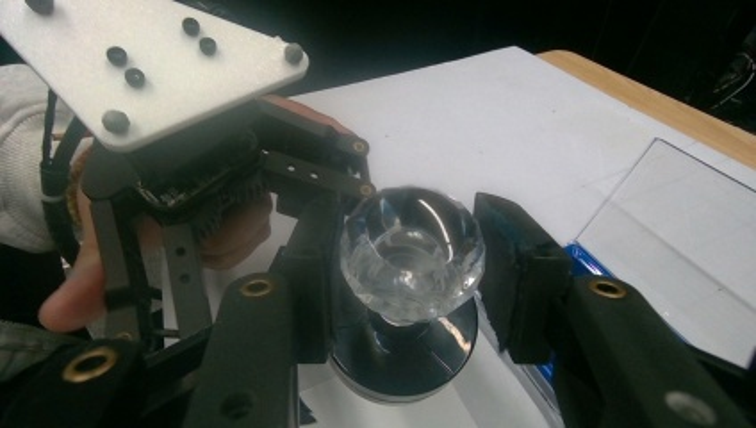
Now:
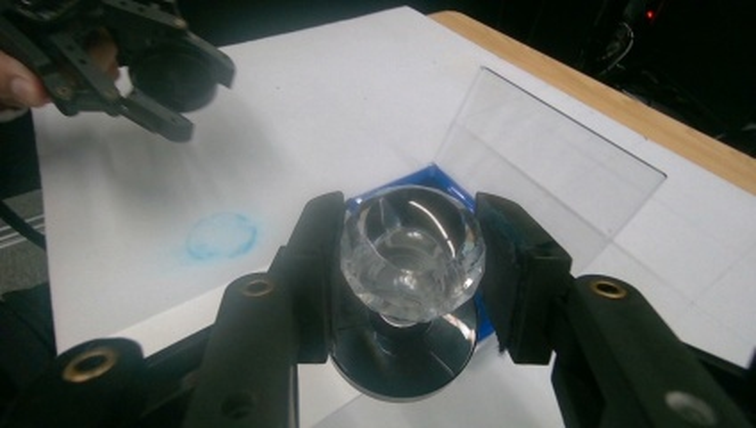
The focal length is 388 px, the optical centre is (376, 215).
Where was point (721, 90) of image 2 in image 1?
out of view
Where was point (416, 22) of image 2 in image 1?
[526, 64]
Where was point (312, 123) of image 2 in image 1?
[426, 178]
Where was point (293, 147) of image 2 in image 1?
hidden
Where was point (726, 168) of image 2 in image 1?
out of view
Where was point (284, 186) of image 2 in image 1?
hidden
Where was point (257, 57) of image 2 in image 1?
[363, 102]
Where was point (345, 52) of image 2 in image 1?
[453, 97]
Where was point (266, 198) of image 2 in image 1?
hidden
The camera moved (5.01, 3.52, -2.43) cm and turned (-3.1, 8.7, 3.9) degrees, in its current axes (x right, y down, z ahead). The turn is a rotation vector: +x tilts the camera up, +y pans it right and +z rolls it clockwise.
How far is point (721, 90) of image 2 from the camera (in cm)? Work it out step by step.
In image 1: out of view, so can't triangulate
Estimated depth ≈ 143.4 cm
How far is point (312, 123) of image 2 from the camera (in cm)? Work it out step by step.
In image 1: (426, 178)
Lens distortion: small
Corrected for the turn = (426, 178) rotated by (3.1, -8.7, -3.9) degrees = (364, 156)
Parallax in x = 364 - 312 = 52 px
Pixels from centre = 364 - 376 = -12 px
Depth = (focal length × move right - pixels from centre × move ahead) / parallax = (388 × 5.01 - (-12) × (-2.43)) / 52 = (1943.88 - 29.16) / 52 = 1914.72 / 52 = 36.8 cm
